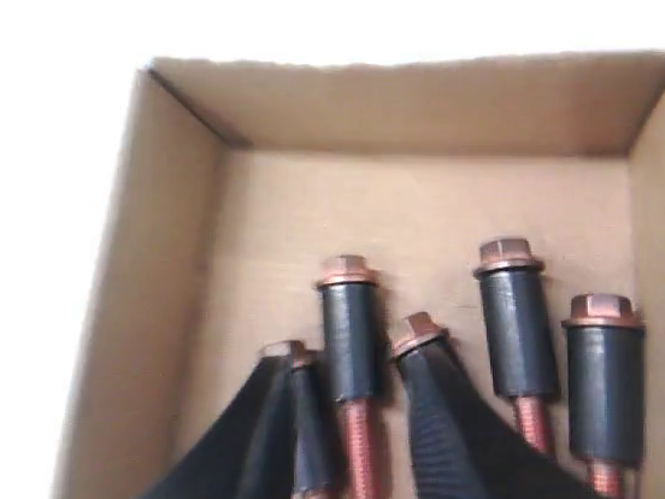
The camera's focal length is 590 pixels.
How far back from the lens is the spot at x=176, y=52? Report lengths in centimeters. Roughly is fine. 16 centimeters.
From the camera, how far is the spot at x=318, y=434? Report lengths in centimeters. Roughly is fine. 16 centimeters.
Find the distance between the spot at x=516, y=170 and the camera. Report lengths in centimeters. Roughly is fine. 18 centimeters.
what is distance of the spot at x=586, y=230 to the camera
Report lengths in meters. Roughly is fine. 0.17 meters.
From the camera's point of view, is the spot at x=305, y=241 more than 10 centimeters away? Yes.
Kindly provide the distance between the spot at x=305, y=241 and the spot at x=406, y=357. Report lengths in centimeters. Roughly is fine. 5 centimeters.
